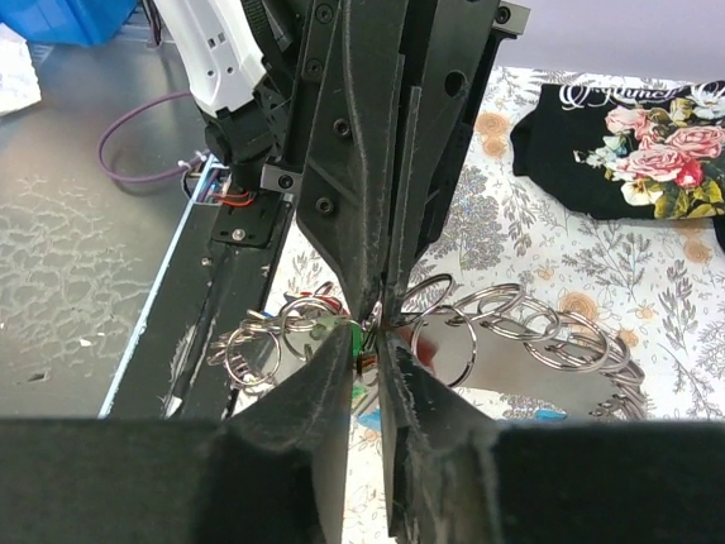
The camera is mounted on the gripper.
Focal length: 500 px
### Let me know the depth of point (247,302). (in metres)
0.552 metres, roughly.

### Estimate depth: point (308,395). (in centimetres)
I'd say 9.2 centimetres.

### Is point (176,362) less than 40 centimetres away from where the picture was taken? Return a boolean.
false

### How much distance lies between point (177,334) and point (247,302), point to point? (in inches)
About 3.2 inches.

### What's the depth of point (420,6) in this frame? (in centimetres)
15.5 centimetres or so.

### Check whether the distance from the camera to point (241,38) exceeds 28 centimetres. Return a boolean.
true

